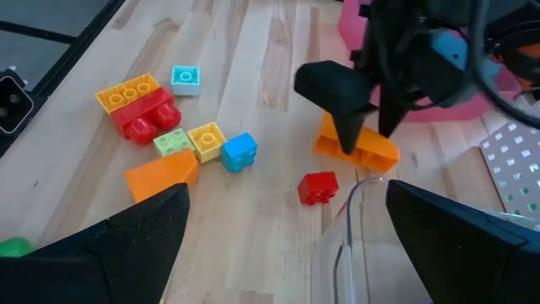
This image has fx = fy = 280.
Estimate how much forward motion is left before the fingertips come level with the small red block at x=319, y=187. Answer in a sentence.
To be level with the small red block at x=319, y=187, the gripper must still advance 14.6 centimeters.

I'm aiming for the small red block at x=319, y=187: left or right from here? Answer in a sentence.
Aligning the TCP with the small red block at x=319, y=187 requires a shift to the right.

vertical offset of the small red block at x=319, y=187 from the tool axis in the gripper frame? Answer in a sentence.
The up/down offset of the small red block at x=319, y=187 from the tool axis, in gripper coordinates, is 7.4 centimeters down.

